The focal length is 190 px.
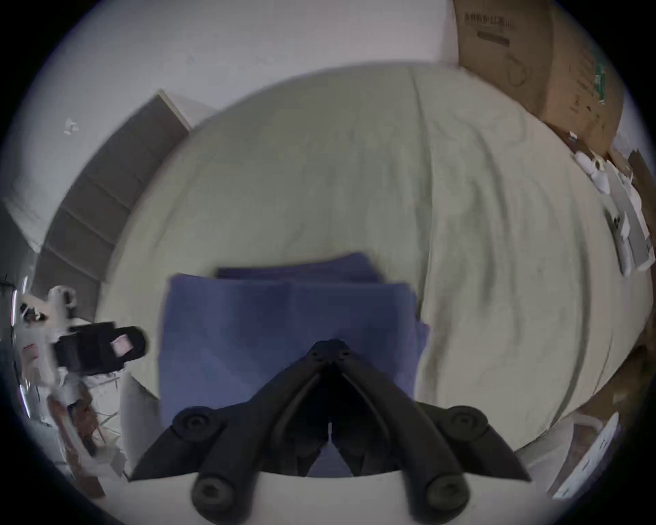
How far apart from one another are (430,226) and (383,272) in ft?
0.21

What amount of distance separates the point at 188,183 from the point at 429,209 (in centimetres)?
48.0

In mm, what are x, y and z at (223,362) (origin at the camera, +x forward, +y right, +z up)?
(127, -83, -80)

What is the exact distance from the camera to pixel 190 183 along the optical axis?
346 mm

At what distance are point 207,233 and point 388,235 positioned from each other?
242 millimetres

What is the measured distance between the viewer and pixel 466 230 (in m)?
0.15

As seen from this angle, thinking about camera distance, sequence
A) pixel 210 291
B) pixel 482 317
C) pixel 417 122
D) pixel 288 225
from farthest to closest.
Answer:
1. pixel 417 122
2. pixel 288 225
3. pixel 210 291
4. pixel 482 317

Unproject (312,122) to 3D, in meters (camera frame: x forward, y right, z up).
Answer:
(0.305, -0.030, 0.265)

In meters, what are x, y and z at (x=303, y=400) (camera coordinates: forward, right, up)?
(0.062, -0.009, -0.053)

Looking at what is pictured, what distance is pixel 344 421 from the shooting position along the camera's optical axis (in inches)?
2.73

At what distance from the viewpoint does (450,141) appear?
0.20m

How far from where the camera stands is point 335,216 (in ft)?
0.65

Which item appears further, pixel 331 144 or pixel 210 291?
pixel 331 144

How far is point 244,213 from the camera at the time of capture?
238 millimetres

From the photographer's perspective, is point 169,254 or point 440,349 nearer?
point 440,349

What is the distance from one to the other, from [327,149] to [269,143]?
0.440ft

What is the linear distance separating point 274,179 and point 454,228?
23.3 cm

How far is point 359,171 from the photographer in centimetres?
21.7

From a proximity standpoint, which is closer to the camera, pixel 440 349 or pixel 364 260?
pixel 440 349

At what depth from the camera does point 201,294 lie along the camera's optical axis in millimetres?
150

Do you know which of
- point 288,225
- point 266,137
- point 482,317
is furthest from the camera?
point 266,137

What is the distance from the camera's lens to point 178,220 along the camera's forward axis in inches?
11.55

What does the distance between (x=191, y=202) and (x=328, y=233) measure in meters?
0.30
